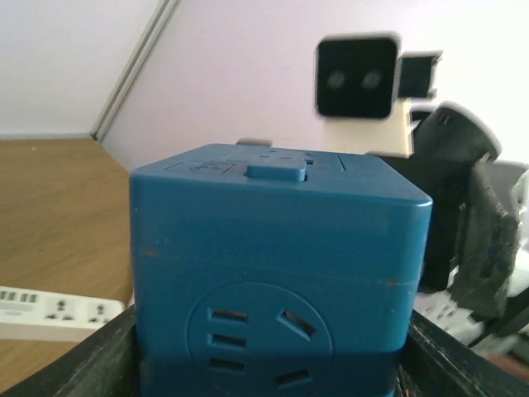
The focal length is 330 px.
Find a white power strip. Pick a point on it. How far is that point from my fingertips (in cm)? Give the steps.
Where the fingertips would meet: pixel (265, 318), depth ≈ 9.5 cm
White power strip: pixel (31, 314), depth ≈ 38.2 cm
Ahead = object depth - fingertip depth = 38.2 - 9.5 = 28.7 cm
Right of the fingertips ≈ -27.6 cm
Down from the fingertips ≈ 10.0 cm
Distance = sqrt(ahead^2 + right^2 + down^2) = sqrt(28.7^2 + (-27.6)^2 + 10.0^2) = 41.1 cm
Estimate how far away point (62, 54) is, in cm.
62.9
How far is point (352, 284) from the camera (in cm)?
6.2
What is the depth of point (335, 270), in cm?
6.1
